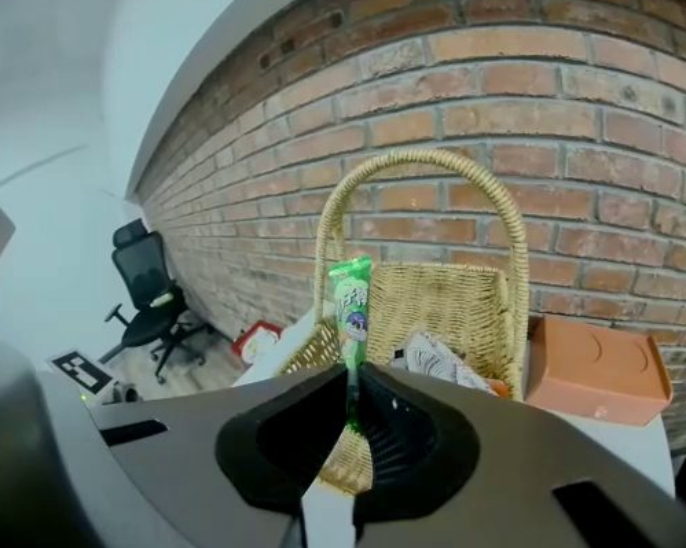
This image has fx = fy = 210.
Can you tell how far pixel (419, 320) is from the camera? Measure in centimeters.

Pixel (419, 320) sits 20.4 cm from the camera.

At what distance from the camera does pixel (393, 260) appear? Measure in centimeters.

The depth of pixel (393, 260) is 41.1 cm.

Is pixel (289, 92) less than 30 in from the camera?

yes

